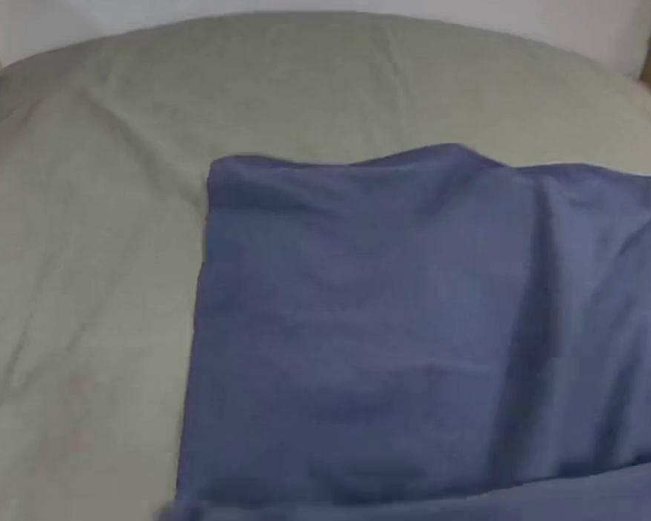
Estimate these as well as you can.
Of the surface at (95, 348) and the surface at (17, 213), nearest the camera position is the surface at (95, 348).
Of the surface at (91, 440) and the surface at (139, 234), nearest the camera position is the surface at (91, 440).
Of the surface at (506, 298) and the surface at (252, 415), nearest the camera position is the surface at (252, 415).
Looking through the camera, the surface at (246, 315) is about 20.7 cm away.
A string stretched from the surface at (95, 348) to the surface at (17, 213) would measure 16.7 cm.
